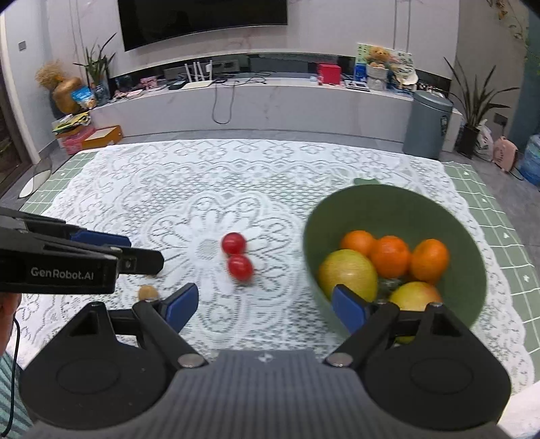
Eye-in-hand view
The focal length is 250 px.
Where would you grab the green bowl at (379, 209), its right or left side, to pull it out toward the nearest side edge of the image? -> right
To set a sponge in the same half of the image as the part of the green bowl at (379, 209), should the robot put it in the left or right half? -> right
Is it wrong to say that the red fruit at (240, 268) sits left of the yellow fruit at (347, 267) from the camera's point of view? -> no
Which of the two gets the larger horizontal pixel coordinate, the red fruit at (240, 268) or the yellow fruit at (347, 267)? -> the yellow fruit
